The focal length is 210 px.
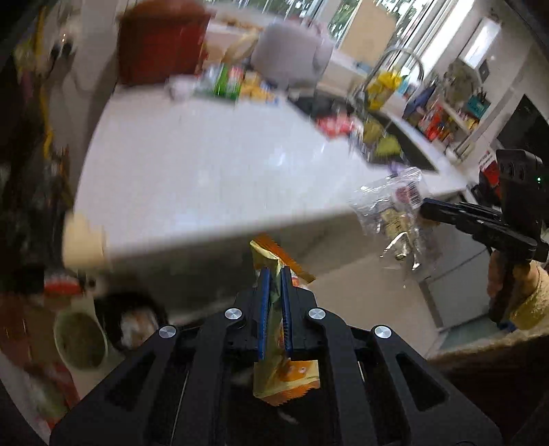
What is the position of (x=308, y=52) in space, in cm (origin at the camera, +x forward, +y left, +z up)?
(38.0, -8.0, 41.1)

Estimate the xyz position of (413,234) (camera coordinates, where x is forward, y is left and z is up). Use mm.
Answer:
(170, -131, -11)

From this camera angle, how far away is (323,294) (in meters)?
1.011

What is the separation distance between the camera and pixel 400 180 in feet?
0.593

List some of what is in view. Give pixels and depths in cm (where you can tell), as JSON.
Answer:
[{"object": "yellow-orange snack wrapper", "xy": [266, 256], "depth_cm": 11.6}, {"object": "pale round container", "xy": [81, 340]}, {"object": "white counter", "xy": [206, 172], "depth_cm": 25.0}]

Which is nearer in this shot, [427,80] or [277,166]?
[277,166]

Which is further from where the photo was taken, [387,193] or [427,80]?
[427,80]

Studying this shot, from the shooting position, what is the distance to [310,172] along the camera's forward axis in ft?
1.056

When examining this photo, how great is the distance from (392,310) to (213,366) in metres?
1.388

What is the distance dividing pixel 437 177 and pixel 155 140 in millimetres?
915

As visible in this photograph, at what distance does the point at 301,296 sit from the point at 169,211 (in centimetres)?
17.5

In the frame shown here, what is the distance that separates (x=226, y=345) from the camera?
0.199ft

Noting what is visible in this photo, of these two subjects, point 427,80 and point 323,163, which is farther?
point 427,80

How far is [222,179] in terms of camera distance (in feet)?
0.828

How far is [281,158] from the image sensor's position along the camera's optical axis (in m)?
0.315

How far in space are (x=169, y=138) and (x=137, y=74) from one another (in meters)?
0.219

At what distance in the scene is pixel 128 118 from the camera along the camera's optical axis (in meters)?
0.254

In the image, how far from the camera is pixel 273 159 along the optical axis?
308 mm
